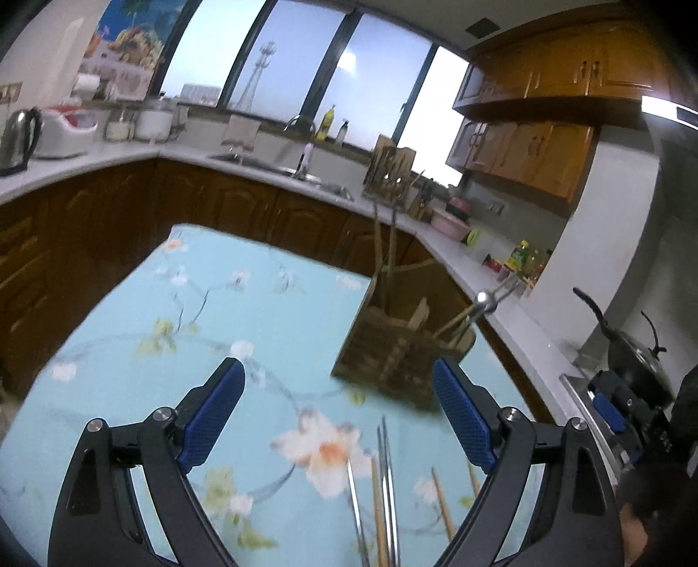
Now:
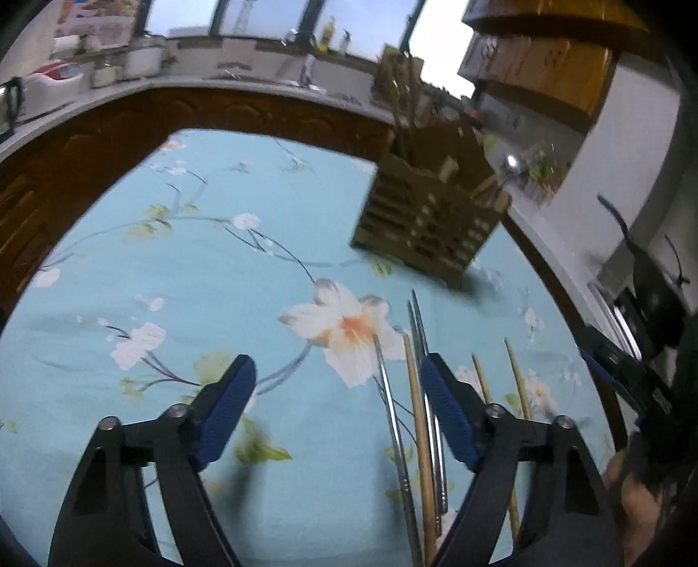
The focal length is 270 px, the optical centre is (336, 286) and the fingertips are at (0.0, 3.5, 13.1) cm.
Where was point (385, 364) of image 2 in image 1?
[354, 481]
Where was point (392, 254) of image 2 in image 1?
[367, 381]
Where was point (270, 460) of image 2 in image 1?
[262, 547]
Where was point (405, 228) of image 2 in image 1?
[378, 365]
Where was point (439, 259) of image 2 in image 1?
[408, 388]
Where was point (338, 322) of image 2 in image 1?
[317, 447]
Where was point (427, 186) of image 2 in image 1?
[399, 333]
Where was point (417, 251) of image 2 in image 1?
[388, 384]
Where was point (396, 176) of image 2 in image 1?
[373, 324]
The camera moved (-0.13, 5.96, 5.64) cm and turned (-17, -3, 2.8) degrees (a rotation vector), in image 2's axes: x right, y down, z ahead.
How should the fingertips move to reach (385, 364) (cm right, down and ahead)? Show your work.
In image 1: (354, 481)
Lens distortion: too large to triangulate
Depth by eye ≈ 21.3 cm
Right of the camera ≈ 4.1 cm
Down from the camera ≈ 6.4 cm
Offset = (right, down, depth) − fingertips = (4.1, 6.4, 21.3) − (0.0, 3.5, 13.1) = (4.1, 2.9, 8.2) cm
Is that point where the fingertips would close? no
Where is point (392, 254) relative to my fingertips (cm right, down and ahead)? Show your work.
In image 1: (367, 381)
Lens distortion: too large to triangulate
Depth by eye ≈ 31.0 cm
Right of the camera ≈ 6.6 cm
Down from the camera ≈ -3.7 cm
Offset = (right, down, depth) − fingertips = (6.6, -3.7, 31.0) − (0.0, 3.5, 13.1) = (6.6, -7.2, 17.9) cm
Is that point where the fingertips would close? no
